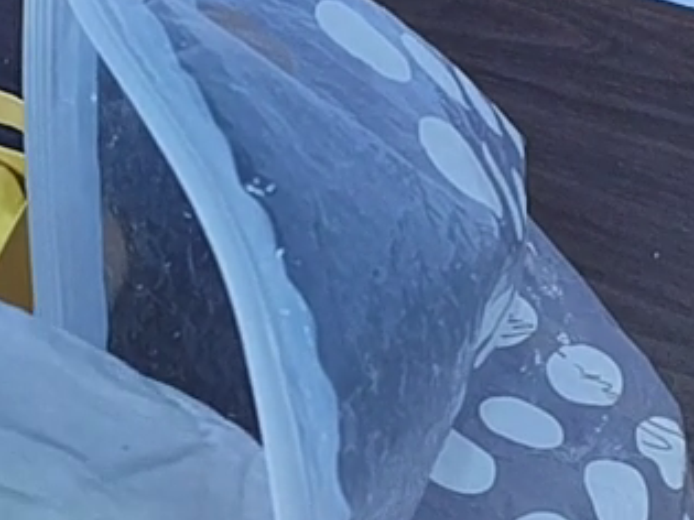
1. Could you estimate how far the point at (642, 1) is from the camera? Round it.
0.43 metres
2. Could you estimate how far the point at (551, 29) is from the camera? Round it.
0.43 metres
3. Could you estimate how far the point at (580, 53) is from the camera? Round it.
0.42 metres
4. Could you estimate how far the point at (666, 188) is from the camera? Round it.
0.37 metres
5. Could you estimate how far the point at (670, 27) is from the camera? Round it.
0.41 metres
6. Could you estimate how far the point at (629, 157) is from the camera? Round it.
0.38 metres
